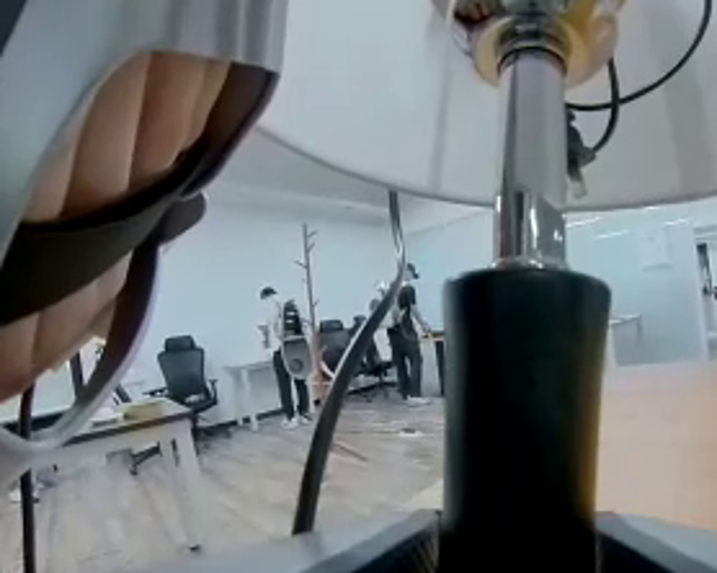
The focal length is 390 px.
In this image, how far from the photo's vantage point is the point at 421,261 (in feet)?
15.130

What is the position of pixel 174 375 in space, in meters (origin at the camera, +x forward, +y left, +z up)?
(4.178, 1.942, -0.871)

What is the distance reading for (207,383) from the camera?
4383 mm

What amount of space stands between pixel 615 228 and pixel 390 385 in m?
3.319

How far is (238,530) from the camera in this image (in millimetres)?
1925

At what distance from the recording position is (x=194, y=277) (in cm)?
460.9

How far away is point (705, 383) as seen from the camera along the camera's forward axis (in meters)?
0.492

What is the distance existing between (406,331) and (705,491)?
4.313m

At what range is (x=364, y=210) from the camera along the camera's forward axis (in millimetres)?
5583

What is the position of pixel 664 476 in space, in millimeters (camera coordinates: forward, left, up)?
(264, -275, -186)

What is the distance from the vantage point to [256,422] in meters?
4.362

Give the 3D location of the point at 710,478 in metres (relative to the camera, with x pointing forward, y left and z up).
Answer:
(0.225, -0.299, -0.178)

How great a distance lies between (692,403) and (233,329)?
4.662 metres

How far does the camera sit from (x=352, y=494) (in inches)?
86.00

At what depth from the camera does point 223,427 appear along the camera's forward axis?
4373 millimetres
